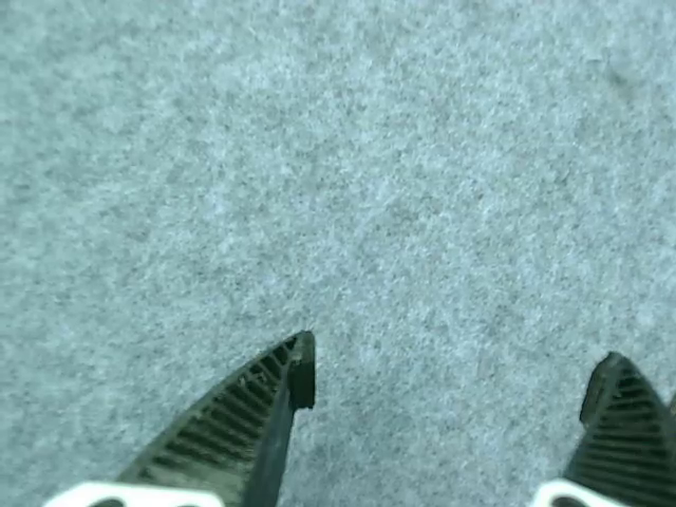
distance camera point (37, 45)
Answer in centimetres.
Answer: About 15.2 cm.
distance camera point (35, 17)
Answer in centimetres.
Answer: About 15.3 cm.
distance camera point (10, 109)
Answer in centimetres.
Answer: About 14.9 cm.
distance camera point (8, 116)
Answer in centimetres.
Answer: About 14.9 cm.
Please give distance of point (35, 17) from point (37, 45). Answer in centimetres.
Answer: About 1.0 cm.
